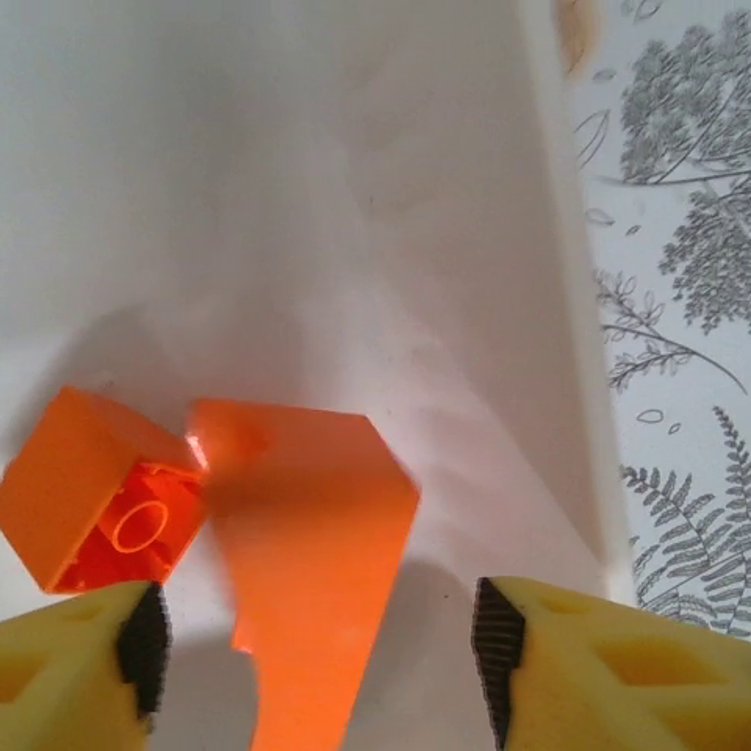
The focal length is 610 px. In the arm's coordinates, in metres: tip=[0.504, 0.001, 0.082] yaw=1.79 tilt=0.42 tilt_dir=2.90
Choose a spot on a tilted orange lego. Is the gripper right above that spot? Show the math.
Tilted orange lego: at (304, 517)
Spot straight below the gripper: (307, 577)
Error right in the picture ≈ -0.001 m
Error up in the picture ≈ 0.010 m
Picture right, in the arm's axes = (cos(yaw), sin(yaw)) = (cos(1.79), sin(1.79)) = (-0.217, 0.976)
Picture up, in the arm's axes = (-sin(yaw), cos(yaw)) = (-0.976, -0.217)
Move = error right × picture right + error up × picture up = -0.001 × (-0.217, 0.976) + 0.010 × (-0.976, -0.217) = (-0.010, -0.003) m
New position = tip + move = (0.504, 0.001) + (-0.010, -0.003) = (0.494, -0.002) m
Length of the move = √((-0.010)² + (-0.003)²) = 0.010 m
Lined up (within 0.02 m)? 0.010 < 0.02, so yes
